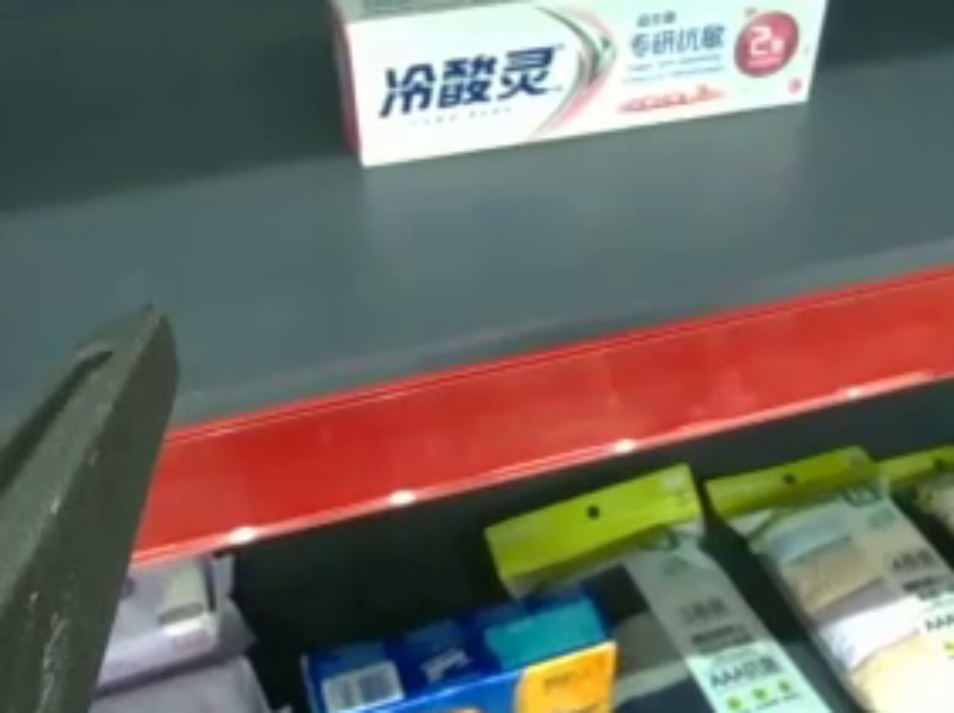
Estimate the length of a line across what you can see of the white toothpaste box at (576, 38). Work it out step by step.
True size: about 19.3 cm
Opposite edges: (342, 73), (827, 1)
Apparent size = sqrt((827 - 342)^2 + (73 - 1)^2) = 490 px
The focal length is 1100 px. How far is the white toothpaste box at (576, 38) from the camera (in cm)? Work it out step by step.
Distance from the camera = focal length * true size / apparent size = 1100 * 19.3 / 490 = 43.3 cm
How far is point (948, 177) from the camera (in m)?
0.414
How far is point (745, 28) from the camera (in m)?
0.430
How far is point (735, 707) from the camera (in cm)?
67.5
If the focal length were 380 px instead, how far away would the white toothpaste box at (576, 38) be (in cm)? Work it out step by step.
Distance from the camera = focal length * true size / apparent size = 380 * 19.3 / 490 = 15.0 cm
